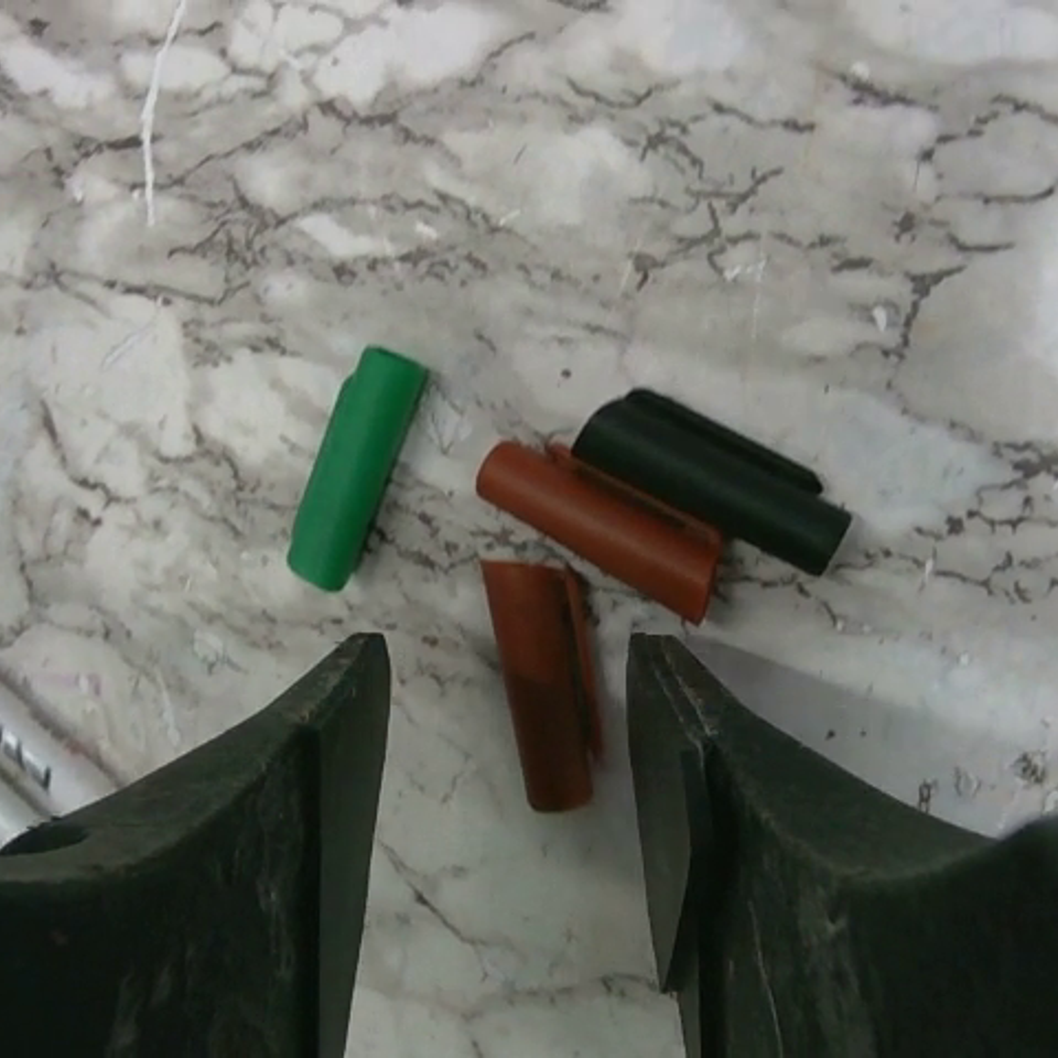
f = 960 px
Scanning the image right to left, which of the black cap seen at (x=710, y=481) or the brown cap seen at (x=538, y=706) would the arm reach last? The brown cap
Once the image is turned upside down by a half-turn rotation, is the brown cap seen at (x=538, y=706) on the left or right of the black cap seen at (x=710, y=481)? Right
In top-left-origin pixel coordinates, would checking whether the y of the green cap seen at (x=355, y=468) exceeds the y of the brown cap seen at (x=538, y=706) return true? No
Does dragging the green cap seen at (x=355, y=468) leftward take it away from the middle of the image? Yes
